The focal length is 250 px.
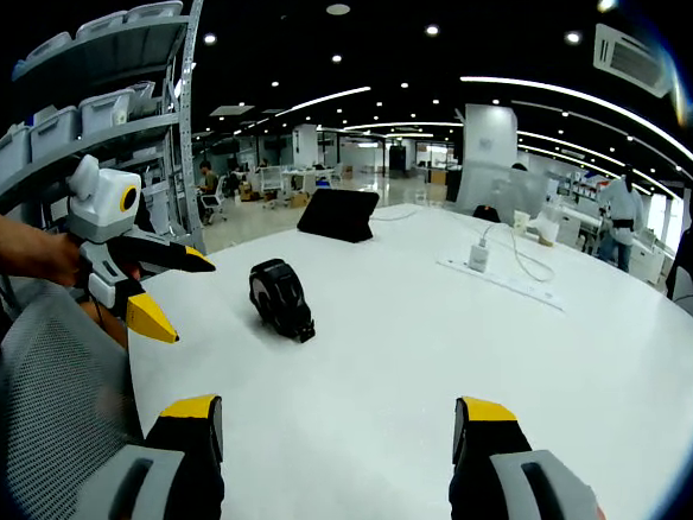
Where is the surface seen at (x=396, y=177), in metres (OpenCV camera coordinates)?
(1.106, -1.817, 5.239)

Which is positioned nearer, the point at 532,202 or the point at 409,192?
the point at 532,202

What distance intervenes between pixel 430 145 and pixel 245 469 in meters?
6.035

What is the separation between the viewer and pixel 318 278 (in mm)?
456

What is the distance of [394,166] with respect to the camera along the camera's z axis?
17.177 ft

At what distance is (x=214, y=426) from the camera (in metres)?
0.097

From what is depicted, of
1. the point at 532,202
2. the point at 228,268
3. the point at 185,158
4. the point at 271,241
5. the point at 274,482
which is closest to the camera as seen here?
the point at 274,482

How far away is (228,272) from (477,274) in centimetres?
51.9

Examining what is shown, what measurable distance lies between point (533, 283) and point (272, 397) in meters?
0.536

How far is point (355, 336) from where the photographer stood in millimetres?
307

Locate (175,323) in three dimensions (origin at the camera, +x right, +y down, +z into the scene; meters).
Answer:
(-0.270, 0.096, 0.320)

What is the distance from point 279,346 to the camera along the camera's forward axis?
0.288m

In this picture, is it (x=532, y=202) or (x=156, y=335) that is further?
(x=532, y=202)

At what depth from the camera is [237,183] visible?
206.98 inches

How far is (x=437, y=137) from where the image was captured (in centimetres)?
500.7

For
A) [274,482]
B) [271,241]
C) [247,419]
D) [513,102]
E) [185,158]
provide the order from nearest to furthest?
[274,482] < [247,419] < [271,241] < [185,158] < [513,102]

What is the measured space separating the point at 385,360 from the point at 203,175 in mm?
5424

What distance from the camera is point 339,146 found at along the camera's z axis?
206.20 inches

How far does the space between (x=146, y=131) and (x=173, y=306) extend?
0.862 metres

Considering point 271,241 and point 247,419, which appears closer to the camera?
point 247,419

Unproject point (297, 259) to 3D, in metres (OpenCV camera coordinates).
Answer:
(-0.107, -0.002, 0.542)

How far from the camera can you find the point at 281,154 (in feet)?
17.775

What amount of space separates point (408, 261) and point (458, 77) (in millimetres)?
4744
